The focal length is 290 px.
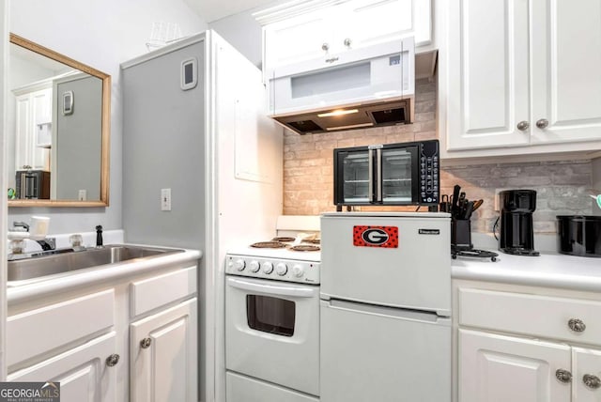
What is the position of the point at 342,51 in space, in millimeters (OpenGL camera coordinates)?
(248, 889, -1723)

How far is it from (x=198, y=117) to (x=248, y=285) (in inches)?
37.8

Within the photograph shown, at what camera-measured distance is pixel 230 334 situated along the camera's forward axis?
5.45ft

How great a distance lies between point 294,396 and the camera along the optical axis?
149 cm

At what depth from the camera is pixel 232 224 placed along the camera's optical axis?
68.4 inches

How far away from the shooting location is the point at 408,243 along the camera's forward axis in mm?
1273

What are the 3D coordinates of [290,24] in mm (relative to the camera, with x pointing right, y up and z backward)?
(-63, 1127, -1858)

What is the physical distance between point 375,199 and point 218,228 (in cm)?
86

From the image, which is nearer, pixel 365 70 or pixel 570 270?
pixel 570 270

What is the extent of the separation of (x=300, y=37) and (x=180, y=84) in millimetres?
795

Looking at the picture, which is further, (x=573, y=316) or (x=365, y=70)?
(x=365, y=70)

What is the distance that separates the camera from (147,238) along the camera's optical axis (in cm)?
178

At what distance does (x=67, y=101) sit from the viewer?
5.33 ft

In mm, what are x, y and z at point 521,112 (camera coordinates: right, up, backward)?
(1087, 436, -1427)

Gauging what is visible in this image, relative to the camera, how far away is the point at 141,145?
181 centimetres

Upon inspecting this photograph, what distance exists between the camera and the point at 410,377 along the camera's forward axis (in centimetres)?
127

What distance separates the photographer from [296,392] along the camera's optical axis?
1.49m

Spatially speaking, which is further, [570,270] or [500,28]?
[500,28]

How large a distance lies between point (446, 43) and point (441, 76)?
0.55 feet

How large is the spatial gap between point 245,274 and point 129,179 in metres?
0.99

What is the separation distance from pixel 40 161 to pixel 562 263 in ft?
8.46
